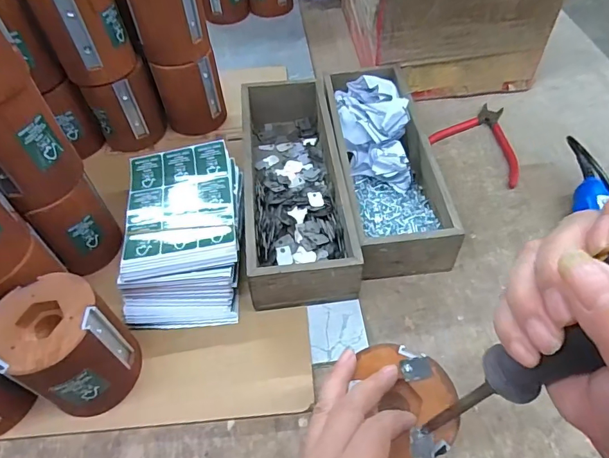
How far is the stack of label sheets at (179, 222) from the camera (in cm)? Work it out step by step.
Opposite edges: (179, 148), (179, 328)
True span ≈ 18.3 cm
Span in the image = 328 − 148 = 180 px
Focal length ≈ 440 px
Distance = focal length × true span ÷ span in the image = 440 × 18.3 ÷ 180 = 44.7 cm
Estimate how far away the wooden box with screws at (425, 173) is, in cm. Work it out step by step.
Opposite edges: (376, 67), (418, 274)
True span ≈ 24.3 cm
Span in the image = √((418 − 376)² + (274 − 67)²) = 211 px
Distance = focal length × true span ÷ span in the image = 440 × 24.3 ÷ 211 = 50.7 cm
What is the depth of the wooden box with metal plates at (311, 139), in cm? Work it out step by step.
Opposite edges: (282, 82), (309, 304)
True span ≈ 25.1 cm
Span in the image = √((309 − 282)² + (304 − 82)²) = 224 px
Distance = focal length × true span ÷ span in the image = 440 × 25.1 ÷ 224 = 49.3 cm
